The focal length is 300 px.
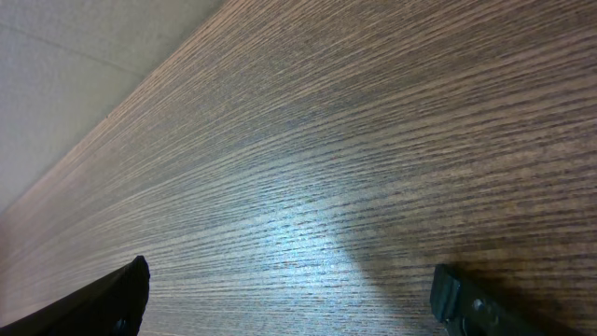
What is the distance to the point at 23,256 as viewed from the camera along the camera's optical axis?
1.438 ft

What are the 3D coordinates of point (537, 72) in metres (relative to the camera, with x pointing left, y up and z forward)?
(-0.073, 0.029, 0.090)

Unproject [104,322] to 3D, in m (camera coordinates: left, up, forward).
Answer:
(0.047, -0.038, 0.074)

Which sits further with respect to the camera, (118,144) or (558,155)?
(118,144)

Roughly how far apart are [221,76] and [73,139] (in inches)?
10.14

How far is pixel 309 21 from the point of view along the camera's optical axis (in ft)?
0.483

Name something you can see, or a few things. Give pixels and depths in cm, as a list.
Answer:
- pale wall (65, 75): 24.5 cm

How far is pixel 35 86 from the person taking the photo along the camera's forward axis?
25.5 centimetres

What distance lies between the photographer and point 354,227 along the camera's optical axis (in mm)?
122

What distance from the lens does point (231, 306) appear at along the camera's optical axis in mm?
161

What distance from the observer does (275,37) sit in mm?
160

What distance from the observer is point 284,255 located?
0.142m

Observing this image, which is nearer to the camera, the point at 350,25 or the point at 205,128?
the point at 350,25

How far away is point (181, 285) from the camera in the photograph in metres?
0.190

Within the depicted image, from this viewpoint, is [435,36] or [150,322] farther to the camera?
[150,322]

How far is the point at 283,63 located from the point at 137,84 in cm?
16.6

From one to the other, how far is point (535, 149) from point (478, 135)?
16 mm

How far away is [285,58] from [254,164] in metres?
0.057
